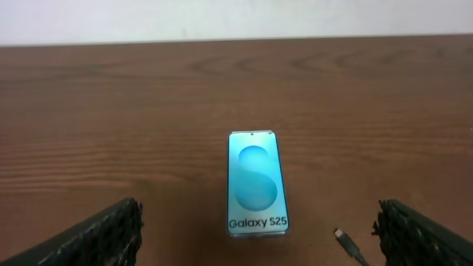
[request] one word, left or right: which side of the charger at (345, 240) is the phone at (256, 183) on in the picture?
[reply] left
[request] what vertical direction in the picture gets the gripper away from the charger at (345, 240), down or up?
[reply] up
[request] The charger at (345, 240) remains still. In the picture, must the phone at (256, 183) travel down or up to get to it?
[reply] down
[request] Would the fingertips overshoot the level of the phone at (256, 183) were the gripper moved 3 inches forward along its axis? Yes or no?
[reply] no
